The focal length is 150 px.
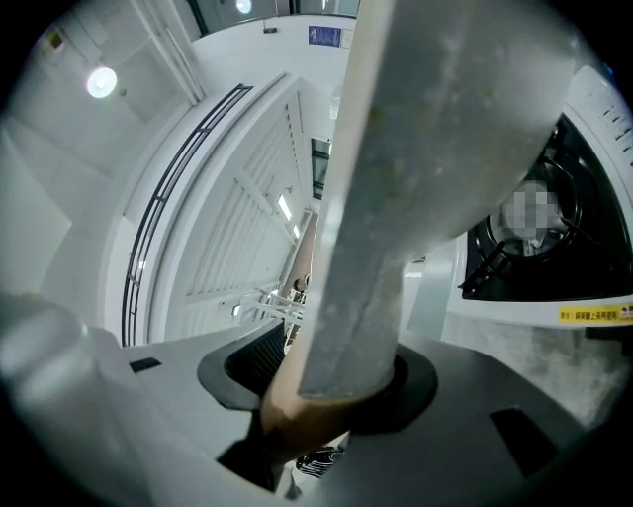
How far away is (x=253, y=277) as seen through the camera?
369.3 centimetres

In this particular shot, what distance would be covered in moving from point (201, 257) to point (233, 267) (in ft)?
3.18

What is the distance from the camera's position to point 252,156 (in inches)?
78.70

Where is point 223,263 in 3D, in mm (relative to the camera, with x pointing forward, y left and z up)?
(2275, 1599, -270)

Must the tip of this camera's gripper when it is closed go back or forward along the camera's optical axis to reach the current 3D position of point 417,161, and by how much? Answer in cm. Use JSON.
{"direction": "back", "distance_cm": 2.1}

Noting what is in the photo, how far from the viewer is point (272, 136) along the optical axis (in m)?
2.20

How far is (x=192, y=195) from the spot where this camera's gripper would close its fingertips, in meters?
1.82

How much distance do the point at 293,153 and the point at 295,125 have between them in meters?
0.80

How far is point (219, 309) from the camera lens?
2.47 meters

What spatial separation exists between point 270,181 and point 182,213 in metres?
1.98

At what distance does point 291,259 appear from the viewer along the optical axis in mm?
5444

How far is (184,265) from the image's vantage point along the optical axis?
4.012 feet

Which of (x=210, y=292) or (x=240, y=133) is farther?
(x=210, y=292)

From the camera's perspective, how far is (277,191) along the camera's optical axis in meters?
3.33

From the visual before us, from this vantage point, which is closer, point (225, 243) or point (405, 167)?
point (405, 167)

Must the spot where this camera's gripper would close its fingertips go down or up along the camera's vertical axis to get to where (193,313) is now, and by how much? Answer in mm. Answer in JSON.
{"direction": "down", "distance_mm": 930}

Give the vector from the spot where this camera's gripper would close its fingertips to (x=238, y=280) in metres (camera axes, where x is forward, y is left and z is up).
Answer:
(2.882, 1.704, -0.659)

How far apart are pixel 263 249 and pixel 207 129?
2.82 meters

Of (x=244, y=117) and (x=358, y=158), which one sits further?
(x=244, y=117)

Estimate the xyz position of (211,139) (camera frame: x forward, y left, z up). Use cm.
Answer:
(124.7, 119.9, 122.3)

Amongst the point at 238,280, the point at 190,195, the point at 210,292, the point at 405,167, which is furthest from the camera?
the point at 238,280

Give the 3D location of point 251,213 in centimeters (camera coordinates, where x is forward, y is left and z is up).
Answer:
(264.7, 124.3, 65.0)

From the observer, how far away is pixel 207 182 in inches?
49.72

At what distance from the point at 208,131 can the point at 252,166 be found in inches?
35.36

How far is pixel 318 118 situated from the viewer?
2.27 metres

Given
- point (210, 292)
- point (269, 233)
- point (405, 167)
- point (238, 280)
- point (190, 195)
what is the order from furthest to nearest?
point (269, 233) → point (238, 280) → point (210, 292) → point (190, 195) → point (405, 167)

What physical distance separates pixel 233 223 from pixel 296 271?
3492 mm
